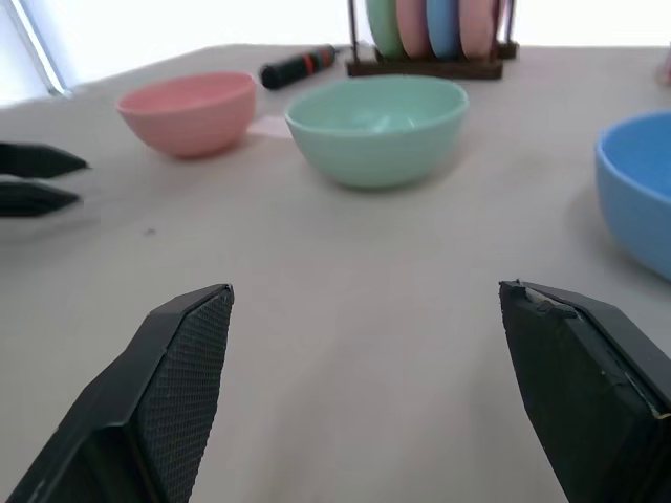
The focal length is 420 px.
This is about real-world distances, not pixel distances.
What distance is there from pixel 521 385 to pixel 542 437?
0.012m

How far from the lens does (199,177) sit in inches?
14.34

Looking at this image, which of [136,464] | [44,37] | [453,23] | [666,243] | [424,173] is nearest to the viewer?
[136,464]

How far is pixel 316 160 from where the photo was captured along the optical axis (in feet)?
0.933

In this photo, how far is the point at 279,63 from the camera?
1.798 ft

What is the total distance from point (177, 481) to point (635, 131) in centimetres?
26.3

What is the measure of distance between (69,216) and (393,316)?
0.911 feet

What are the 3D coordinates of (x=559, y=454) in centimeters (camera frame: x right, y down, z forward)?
(4.1, 3.6, 7.3)

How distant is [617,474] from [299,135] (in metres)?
0.247

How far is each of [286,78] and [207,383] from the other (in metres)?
0.545

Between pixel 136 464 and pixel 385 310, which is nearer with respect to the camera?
pixel 136 464

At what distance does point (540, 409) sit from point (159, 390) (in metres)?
0.070

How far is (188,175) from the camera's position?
0.369m

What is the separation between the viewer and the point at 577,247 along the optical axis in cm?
22.3

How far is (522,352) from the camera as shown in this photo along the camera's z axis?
0.088m

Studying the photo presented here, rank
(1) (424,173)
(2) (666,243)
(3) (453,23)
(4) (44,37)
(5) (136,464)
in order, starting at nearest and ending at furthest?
1. (5) (136,464)
2. (2) (666,243)
3. (1) (424,173)
4. (3) (453,23)
5. (4) (44,37)

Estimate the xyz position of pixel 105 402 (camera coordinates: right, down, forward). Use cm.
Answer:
(-3.2, 2.2, 5.8)

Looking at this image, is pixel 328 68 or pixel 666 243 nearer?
pixel 666 243

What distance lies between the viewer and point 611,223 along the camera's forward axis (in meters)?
0.194

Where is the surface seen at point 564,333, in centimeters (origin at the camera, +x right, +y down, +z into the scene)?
(4.1, 1.4, 7.1)

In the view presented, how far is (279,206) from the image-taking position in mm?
304

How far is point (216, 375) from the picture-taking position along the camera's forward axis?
8.9 cm

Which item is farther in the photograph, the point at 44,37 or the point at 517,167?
the point at 44,37
